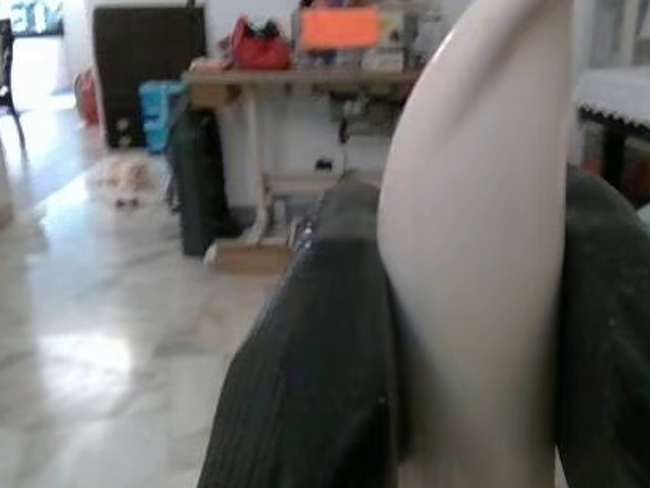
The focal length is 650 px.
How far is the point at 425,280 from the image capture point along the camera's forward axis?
6.8 cm

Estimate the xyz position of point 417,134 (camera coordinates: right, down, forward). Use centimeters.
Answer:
(0.9, -1.1, 6.5)

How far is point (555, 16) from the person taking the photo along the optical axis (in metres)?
0.06

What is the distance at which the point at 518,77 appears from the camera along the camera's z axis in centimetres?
6.1

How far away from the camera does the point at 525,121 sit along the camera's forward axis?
62 millimetres

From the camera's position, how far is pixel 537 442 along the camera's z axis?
75 mm

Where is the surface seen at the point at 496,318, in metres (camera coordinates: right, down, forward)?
(0.018, 0.008, 0.067)

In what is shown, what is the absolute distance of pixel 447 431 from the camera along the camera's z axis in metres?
0.07

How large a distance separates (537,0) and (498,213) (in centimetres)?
2.1

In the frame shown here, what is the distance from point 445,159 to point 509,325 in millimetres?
19

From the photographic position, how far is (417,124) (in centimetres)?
6.5

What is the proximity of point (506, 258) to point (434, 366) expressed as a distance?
0.01 meters

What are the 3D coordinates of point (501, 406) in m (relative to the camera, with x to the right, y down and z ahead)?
(0.020, 0.018, 0.072)

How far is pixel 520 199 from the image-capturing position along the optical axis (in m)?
0.06

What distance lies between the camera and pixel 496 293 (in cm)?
6.6
